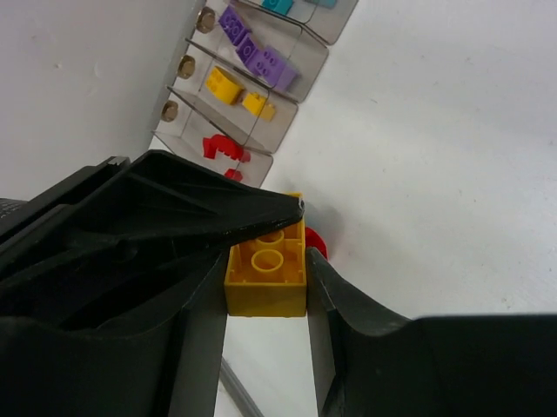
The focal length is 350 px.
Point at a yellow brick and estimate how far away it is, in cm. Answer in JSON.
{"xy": [221, 82], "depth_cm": 49.8}
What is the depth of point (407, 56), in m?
0.368
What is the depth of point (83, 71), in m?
0.617
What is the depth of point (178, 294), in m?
0.094
